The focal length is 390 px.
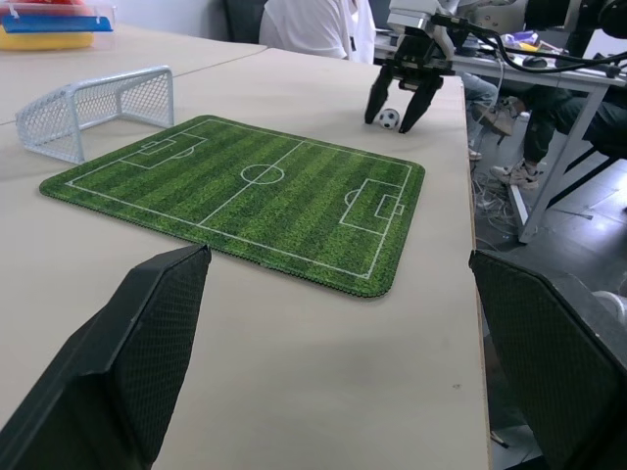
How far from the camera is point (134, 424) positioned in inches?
2.43

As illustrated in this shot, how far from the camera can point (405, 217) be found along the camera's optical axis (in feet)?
0.855

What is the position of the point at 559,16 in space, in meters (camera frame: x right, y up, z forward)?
(0.234, 0.209, 0.361)

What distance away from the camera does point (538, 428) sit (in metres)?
0.072

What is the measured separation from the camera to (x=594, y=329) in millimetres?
61

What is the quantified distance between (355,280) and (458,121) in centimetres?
36.7

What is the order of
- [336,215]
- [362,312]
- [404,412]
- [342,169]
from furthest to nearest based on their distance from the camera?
[342,169], [336,215], [362,312], [404,412]

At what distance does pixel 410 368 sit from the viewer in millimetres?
157

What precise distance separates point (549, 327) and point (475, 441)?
86mm

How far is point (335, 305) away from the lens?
18.4 centimetres

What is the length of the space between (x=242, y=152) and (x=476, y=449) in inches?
10.71

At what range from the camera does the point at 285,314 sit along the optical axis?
17.6 centimetres

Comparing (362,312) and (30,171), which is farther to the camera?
(30,171)

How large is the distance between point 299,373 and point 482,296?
8.1cm

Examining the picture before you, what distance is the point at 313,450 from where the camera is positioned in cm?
12.4

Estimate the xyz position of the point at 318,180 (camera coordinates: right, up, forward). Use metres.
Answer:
(0.005, 0.043, 0.296)

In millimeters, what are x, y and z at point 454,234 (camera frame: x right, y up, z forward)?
(92, 1, 250)

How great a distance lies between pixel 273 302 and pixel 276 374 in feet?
0.135

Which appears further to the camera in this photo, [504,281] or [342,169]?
[342,169]

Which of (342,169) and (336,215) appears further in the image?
(342,169)

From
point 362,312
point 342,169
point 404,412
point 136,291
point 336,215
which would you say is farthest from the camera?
point 342,169

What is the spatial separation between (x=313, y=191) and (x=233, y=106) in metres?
0.216

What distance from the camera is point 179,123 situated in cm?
37.0
